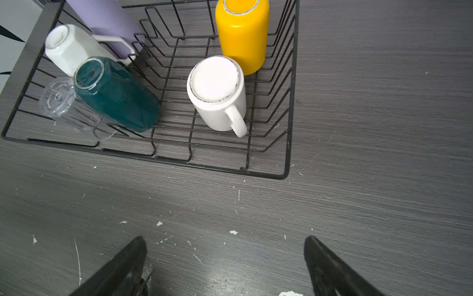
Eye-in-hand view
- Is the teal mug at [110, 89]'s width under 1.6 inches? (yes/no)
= no
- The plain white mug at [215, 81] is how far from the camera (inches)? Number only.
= 8.9
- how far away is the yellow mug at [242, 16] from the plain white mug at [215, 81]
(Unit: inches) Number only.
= 3.6
